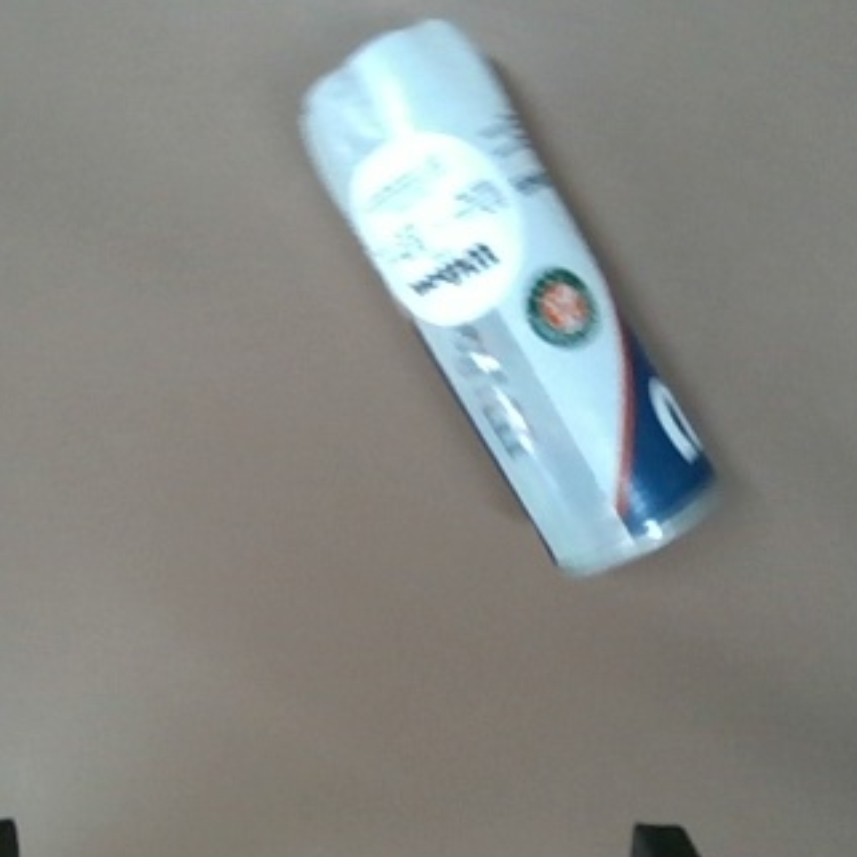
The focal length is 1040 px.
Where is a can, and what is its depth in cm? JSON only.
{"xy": [420, 148], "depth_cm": 37.4}
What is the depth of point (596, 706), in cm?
49.3
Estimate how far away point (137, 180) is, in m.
0.478
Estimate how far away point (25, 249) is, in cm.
50.1
